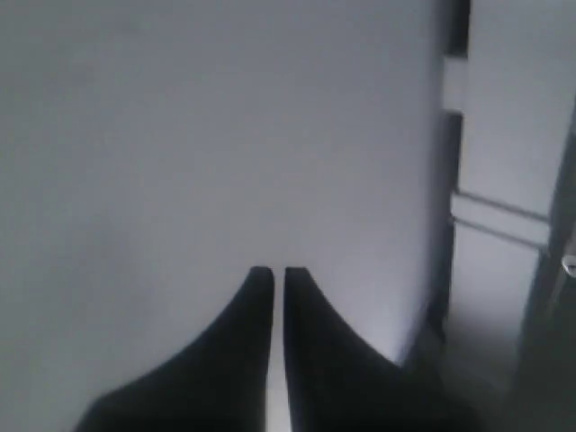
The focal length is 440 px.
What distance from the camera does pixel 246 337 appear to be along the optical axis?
0.080 meters

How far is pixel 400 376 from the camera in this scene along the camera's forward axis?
0.066m

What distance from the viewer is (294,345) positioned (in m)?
0.088

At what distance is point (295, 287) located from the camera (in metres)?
0.101

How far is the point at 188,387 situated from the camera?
0.060 metres

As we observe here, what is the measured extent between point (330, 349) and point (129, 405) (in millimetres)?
34

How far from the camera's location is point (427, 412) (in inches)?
2.10

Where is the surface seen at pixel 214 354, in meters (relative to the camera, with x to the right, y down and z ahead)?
(-0.012, 0.026, 0.072)

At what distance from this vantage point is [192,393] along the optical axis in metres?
0.058

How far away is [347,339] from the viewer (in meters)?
0.079

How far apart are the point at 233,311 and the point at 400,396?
0.128 feet

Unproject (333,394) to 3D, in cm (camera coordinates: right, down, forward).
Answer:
(0.6, 2.7, 6.0)

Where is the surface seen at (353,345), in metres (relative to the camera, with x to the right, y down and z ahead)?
(0.012, 0.026, 0.077)

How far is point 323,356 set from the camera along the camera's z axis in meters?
0.073
